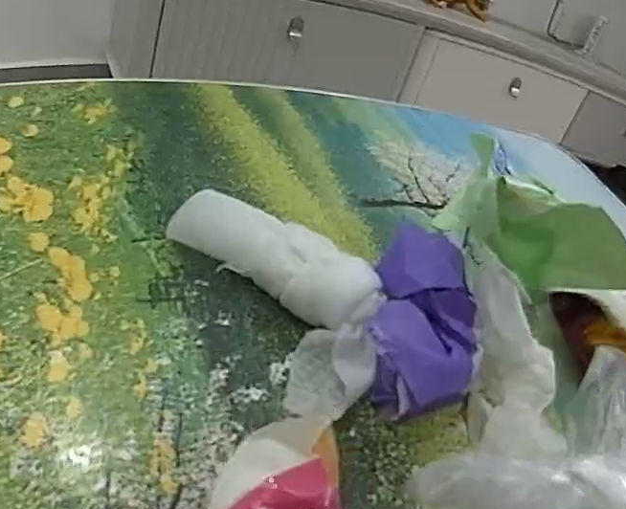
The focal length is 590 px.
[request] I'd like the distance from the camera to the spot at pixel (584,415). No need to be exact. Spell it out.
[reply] Seventeen centimetres
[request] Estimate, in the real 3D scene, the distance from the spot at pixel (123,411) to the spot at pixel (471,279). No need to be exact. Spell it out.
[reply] Eleven centimetres
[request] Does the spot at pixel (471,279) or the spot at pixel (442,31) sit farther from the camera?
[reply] The spot at pixel (442,31)
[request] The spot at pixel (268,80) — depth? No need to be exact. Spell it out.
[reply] One hundred twenty-two centimetres
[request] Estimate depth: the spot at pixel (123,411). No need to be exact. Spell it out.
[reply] Fifteen centimetres
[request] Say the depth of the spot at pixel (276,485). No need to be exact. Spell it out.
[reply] Eleven centimetres
